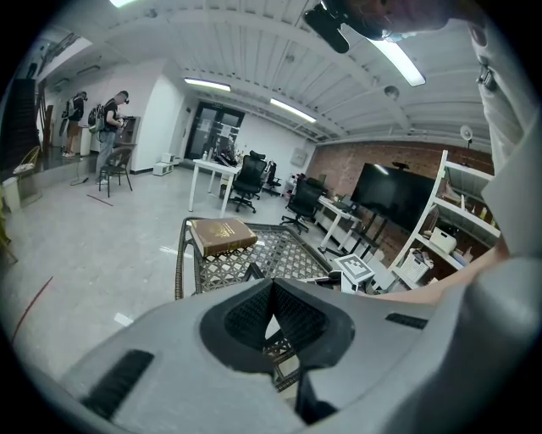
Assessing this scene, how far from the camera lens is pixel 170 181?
2464mm

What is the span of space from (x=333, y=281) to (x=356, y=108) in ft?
11.180

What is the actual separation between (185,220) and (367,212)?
2.706 metres

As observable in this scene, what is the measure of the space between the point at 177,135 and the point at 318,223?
5.268 metres

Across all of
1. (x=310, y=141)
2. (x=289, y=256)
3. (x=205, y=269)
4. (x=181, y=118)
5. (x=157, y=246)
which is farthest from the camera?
(x=310, y=141)

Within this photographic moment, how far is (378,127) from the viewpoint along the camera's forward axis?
2080mm

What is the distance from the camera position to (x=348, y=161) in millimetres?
2919

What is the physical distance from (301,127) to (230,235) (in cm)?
517.0

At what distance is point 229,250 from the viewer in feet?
1.376

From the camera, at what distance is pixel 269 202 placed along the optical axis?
149.77 inches

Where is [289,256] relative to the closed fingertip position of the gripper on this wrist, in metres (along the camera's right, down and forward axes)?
(0.072, 0.127, 0.448)

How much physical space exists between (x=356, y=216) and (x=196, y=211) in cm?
290.8

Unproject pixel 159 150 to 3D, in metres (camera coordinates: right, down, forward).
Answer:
(-3.052, -1.806, 2.606)

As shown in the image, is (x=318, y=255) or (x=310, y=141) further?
(x=310, y=141)

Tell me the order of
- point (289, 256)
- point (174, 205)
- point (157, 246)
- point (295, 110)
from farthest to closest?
point (295, 110) > point (174, 205) > point (157, 246) > point (289, 256)

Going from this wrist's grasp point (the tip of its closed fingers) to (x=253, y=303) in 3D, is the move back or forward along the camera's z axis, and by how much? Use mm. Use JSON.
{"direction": "back", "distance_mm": 34}

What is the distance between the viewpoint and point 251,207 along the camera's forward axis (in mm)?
2622

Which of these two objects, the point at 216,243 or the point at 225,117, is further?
the point at 225,117

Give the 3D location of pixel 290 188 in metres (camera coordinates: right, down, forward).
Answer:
(0.821, -1.167, 5.256)

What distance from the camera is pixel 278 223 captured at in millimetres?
2564

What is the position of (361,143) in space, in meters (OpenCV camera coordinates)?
(2.264, -1.835, 2.581)

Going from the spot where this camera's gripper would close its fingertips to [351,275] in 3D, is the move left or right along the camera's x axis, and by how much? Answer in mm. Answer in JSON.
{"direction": "right", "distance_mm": 137}

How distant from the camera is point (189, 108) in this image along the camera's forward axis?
3117 millimetres

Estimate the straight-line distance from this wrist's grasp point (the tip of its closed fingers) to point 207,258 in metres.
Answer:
0.348

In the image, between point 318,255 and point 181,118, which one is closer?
point 318,255

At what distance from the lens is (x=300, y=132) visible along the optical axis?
165.06 inches

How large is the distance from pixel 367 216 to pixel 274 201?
2.678 meters
